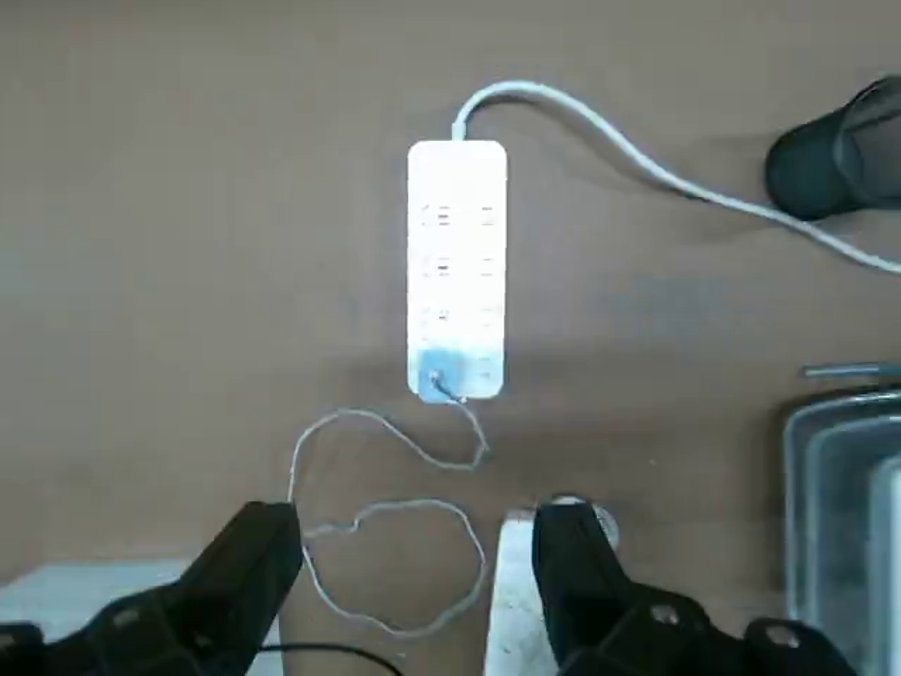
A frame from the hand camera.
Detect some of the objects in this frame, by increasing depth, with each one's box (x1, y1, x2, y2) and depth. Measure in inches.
clear plastic container: [784, 393, 901, 676]; 14.5 in
white power strip: [407, 141, 507, 403]; 17.6 in
black mesh cup: [764, 76, 901, 220]; 17.6 in
blue plug: [418, 349, 463, 404]; 18.2 in

